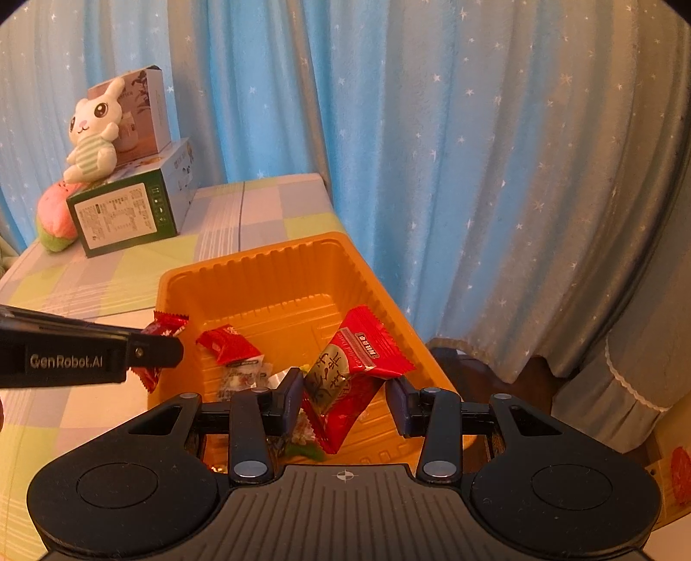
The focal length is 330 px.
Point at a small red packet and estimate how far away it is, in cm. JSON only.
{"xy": [349, 373], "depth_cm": 12.6}
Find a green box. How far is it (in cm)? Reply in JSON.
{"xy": [142, 203], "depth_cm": 44.9}
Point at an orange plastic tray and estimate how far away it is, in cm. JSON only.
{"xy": [289, 294], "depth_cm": 37.5}
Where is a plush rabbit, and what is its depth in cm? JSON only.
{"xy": [97, 118], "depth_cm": 36.7}
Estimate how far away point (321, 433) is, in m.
0.135
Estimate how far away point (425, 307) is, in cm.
105.2
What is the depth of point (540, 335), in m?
0.932
